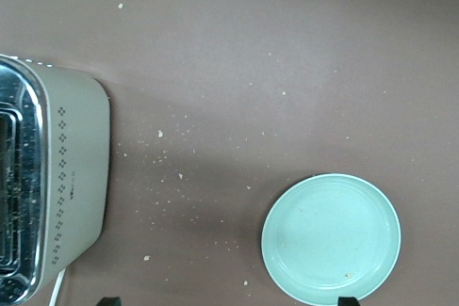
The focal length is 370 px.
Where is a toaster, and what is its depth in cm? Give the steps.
Position in the image: (29, 138)
Edges: (29, 59), (29, 297)
Apparent size = 297 - 59 = 238 px
True size ~ 23.2 cm
Distance = focal length * true size / apparent size = 370 * 23.2 / 238 = 36.1 cm
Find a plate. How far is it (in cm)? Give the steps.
Position in the image: (331, 238)
Edges: (262, 240), (400, 240)
Apparent size = 400 - 262 = 138 px
True size ~ 19.9 cm
Distance = focal length * true size / apparent size = 370 * 19.9 / 138 = 53.4 cm
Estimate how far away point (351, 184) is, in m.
0.52
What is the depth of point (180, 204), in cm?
52.7
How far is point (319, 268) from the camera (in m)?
0.54
